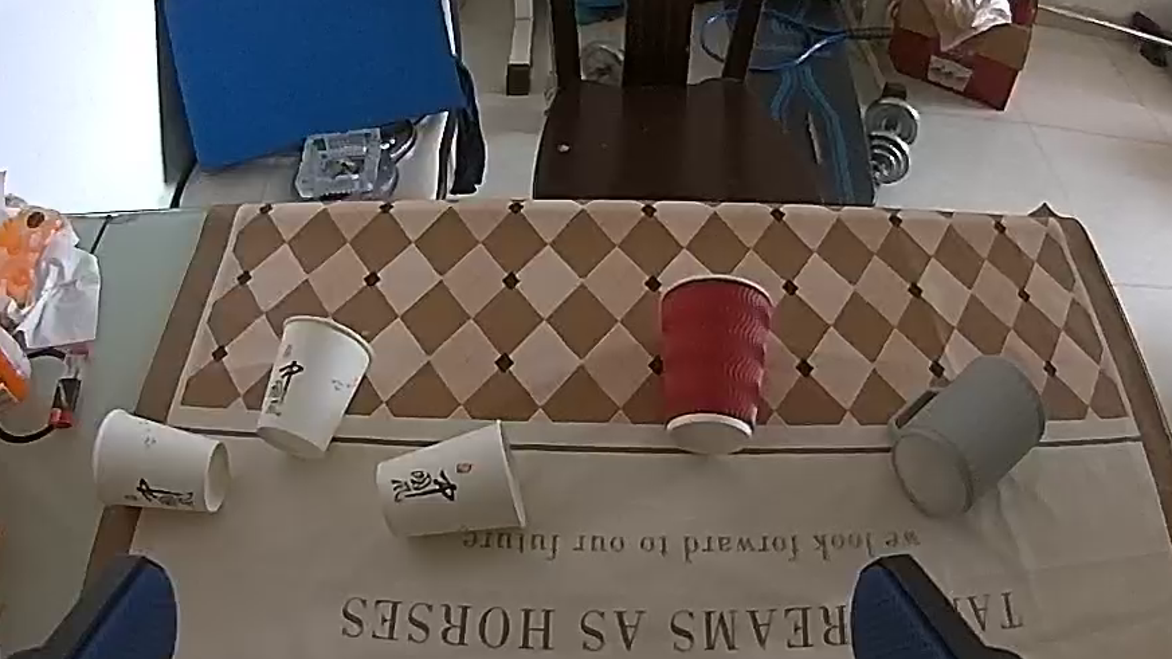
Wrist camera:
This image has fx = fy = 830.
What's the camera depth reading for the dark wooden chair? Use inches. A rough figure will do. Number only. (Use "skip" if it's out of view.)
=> 51
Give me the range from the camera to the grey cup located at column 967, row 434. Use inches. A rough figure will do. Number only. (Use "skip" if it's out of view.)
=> 20
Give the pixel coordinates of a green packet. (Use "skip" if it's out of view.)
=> skip
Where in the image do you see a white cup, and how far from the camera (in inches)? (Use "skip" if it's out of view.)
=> column 453, row 481, 21in
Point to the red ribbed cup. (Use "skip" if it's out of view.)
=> column 714, row 360
